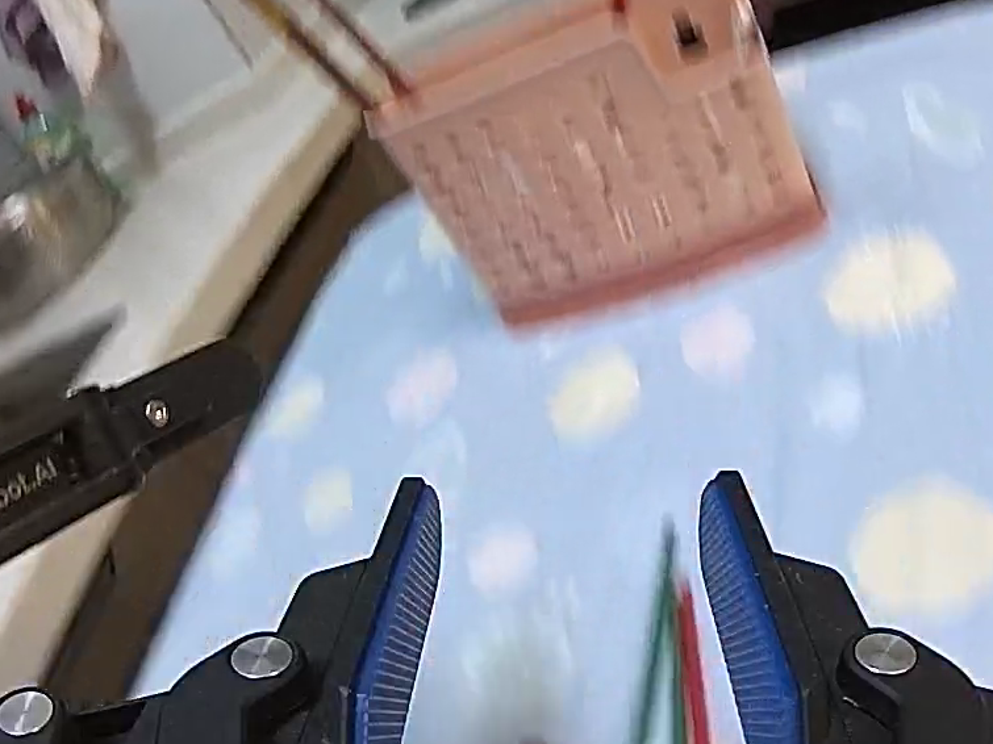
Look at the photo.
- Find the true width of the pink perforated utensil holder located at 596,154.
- 17.7 centimetres
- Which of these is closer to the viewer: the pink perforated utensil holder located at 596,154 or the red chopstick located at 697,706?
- the red chopstick
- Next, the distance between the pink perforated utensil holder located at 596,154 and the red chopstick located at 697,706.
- 24.0 centimetres
